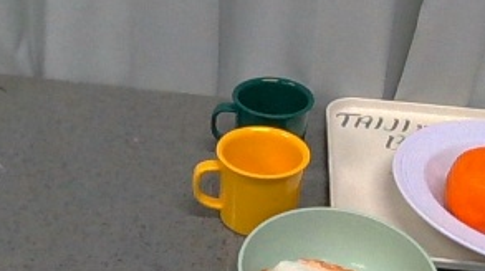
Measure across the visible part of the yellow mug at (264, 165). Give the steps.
Actual size ≈ 9.0 cm
Opposite edges: (221, 214), (292, 134)
Size in pixels = sqrt((292 - 221)^2 + (214 - 134)^2) = 107 px
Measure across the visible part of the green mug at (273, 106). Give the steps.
Actual size ≈ 9.4 cm
Opposite edges: (214, 107), (311, 106)
Size in pixels = sqrt((311 - 214)^2 + (107 - 106)^2) = 97 px
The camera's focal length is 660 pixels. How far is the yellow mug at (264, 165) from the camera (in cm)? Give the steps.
Depth = focal length * actual size / size in pixels = 660 * 9.0 / 107 = 55.5 cm
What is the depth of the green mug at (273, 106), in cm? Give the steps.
Depth = focal length * actual size / size in pixels = 660 * 9.4 / 97 = 64.0 cm
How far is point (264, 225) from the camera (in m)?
0.476
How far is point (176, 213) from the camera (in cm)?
57.1
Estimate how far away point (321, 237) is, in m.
0.492
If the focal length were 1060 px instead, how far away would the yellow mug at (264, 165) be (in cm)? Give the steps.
Depth = focal length * actual size / size in pixels = 1060 * 9.0 / 107 = 89.2 cm
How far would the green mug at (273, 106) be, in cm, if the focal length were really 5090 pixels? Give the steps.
Depth = focal length * actual size / size in pixels = 5090 * 9.4 / 97 = 493.3 cm
